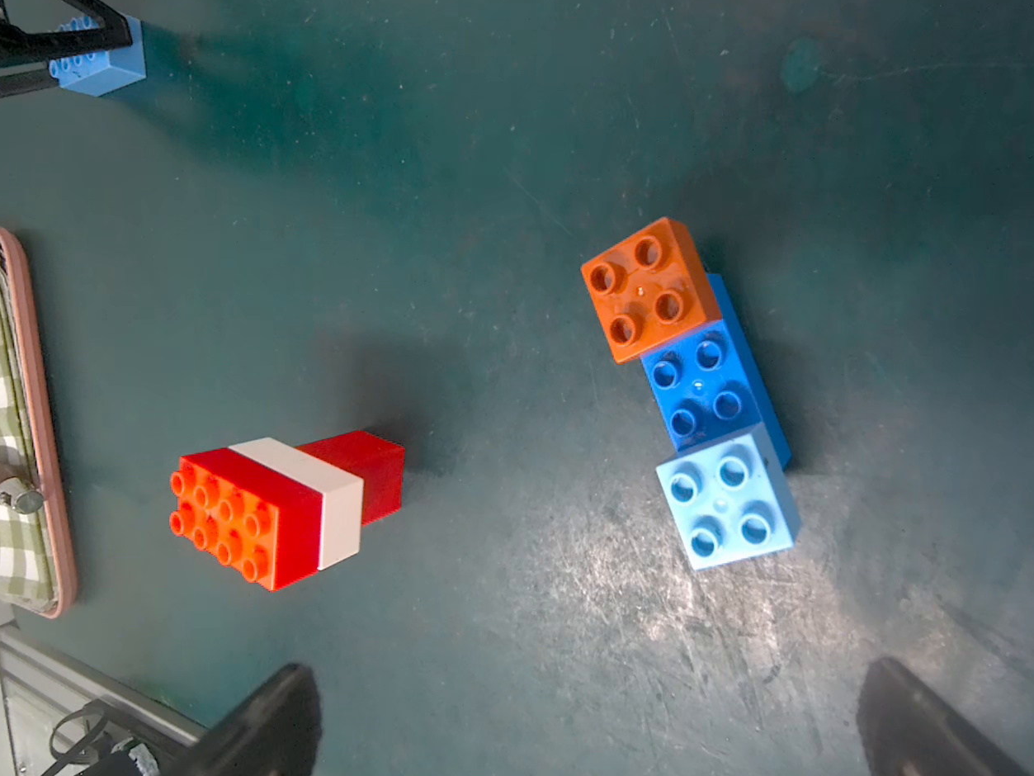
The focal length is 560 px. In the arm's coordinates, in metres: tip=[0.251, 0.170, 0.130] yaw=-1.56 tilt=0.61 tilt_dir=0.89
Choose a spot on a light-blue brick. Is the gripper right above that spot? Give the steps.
Light-blue brick: at (727, 498)
Spot straight below the gripper: (700, 548)
Error right in the picture ≈ 0.007 m
Error up in the picture ≈ 0.014 m
Picture right, in the arm's axes = (cos(yaw), sin(yaw)) = (cos(-1.56), sin(-1.56)) = (0.011, -1.000)
Picture up, in the arm's axes = (-sin(yaw), cos(yaw)) = (1.000, 0.011)
Move = error right × picture right + error up × picture up = 0.007 × (0.011, -1.000) + 0.014 × (1.000, 0.011) = (0.014, -0.007) m
Target = tip + move = (0.251, 0.170) + (0.014, -0.007) = (0.265, 0.163) m
Distance to move = √(0.014² + (-0.007)²) = 0.016 m
Lined up (within 0.02 m)? 0.016 < 0.02, so yes
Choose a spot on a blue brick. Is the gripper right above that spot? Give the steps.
Blue brick: at (706, 387)
Spot straight below the gripper: (700, 548)
Error right in the picture ≈ -0.005 m
Error up in the picture ≈ 0.043 m
Picture right, in the arm's axes = (cos(yaw), sin(yaw)) = (cos(-1.56), sin(-1.56)) = (0.011, -1.000)
Picture up, in the arm's axes = (-sin(yaw), cos(yaw)) = (1.000, 0.011)
Move = error right × picture right + error up × picture up = -0.005 × (0.011, -1.000) + 0.043 × (1.000, 0.011) = (0.043, 0.005) m
Target = tip + move = (0.251, 0.170) + (0.043, 0.005) = (0.294, 0.175) m
Distance to move = √(0.043² + 0.005²) = 0.043 m
Lined up (within 0.02 m)? 0.043 ≥ 0.02, so no
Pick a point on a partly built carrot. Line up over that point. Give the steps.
Partly built carrot: at (287, 498)
Spot straight below the gripper: (700, 548)
Error right in the picture ≈ -0.151 m
Error up in the picture ≈ 0.001 m
Picture right, in the arm's axes = (cos(yaw), sin(yaw)) = (cos(-1.56), sin(-1.56)) = (0.011, -1.000)
Picture up, in the arm's axes = (-sin(yaw), cos(yaw)) = (1.000, 0.011)
Move = error right × picture right + error up × picture up = -0.151 × (0.011, -1.000) + 0.001 × (1.000, 0.011) = (-0.001, 0.151) m
Target = tip + move = (0.251, 0.170) + (-0.001, 0.151) = (0.250, 0.321) m
Distance to move = √((-0.001)² + 0.151²) = 0.151 m
Lined up already (within 0.02 m)? 0.151 ≥ 0.02, so no
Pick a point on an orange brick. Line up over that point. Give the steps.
Orange brick: at (643, 287)
Spot straight below the gripper: (700, 548)
Error right in the picture ≈ -0.020 m
Error up in the picture ≈ 0.072 m
Picture right, in the arm's axes = (cos(yaw), sin(yaw)) = (cos(-1.56), sin(-1.56)) = (0.011, -1.000)
Picture up, in the arm's axes = (-sin(yaw), cos(yaw)) = (1.000, 0.011)
Move = error right × picture right + error up × picture up = -0.020 × (0.011, -1.000) + 0.072 × (1.000, 0.011) = (0.072, 0.021) m
Target = tip + move = (0.251, 0.170) + (0.072, 0.021) = (0.323, 0.191) m
Distance to move = √(0.072² + 0.021²) = 0.075 m
Lined up already (within 0.02 m)? 0.075 ≥ 0.02, so no
